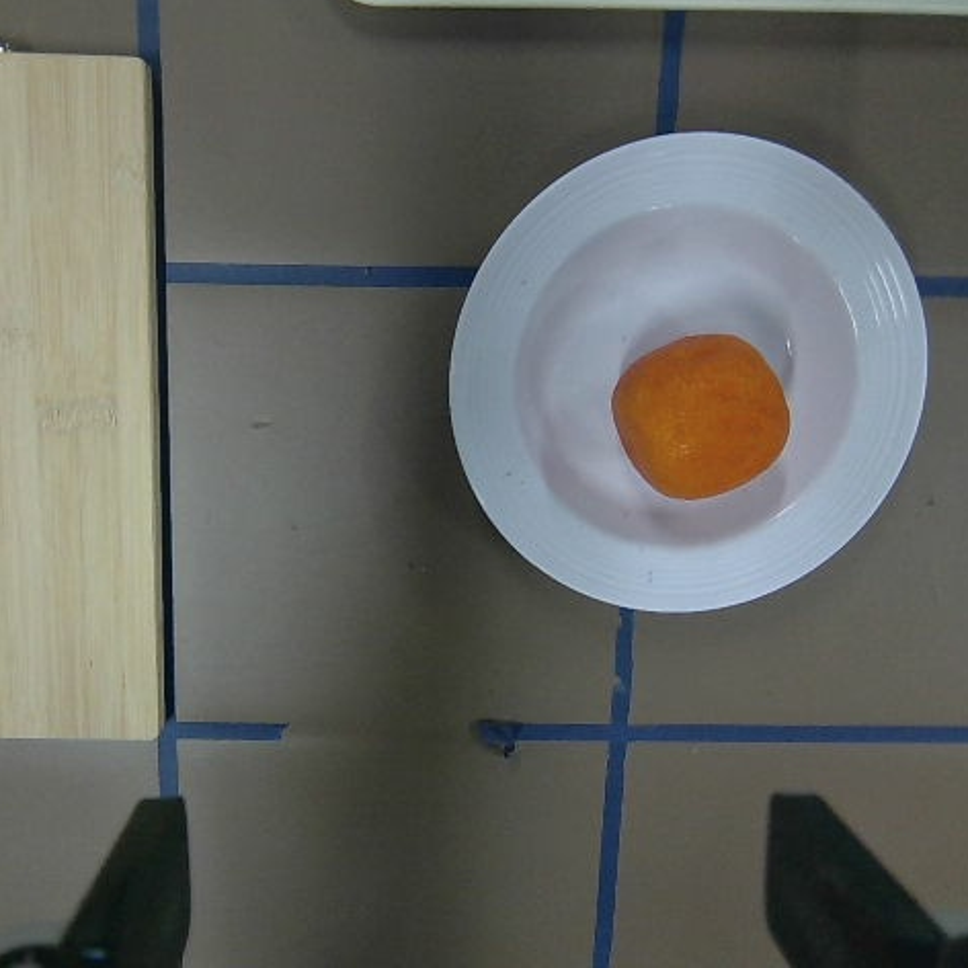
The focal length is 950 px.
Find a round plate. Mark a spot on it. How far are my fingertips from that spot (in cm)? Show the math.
Where the fingertips would meet: pixel (468, 820), depth ≈ 16.0 cm
Round plate: pixel (679, 234), depth ≈ 44.4 cm
Forward = object depth − fingertip depth = 44.4 − 16.0 = 28.4 cm
Right of the fingertips ≈ 12.1 cm
Down from the fingertips ≈ -17.2 cm
Distance = √(forward² + right² + down²) = √(28.4² + 12.1² + (-17.2)²) = 35.3 cm
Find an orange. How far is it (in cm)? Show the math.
Pixel: (702, 415)
Edges: (626, 448), (779, 382)
Apparent span = √((779 − 626)² + (448 − 382)²) = 167 px
True span ≈ 7.1 cm
Depth = focal length × true span ÷ apparent span = 950 × 7.1 ÷ 167 = 40.4 cm
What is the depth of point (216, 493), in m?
0.480
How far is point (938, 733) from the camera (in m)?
0.520
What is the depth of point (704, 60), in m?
0.446
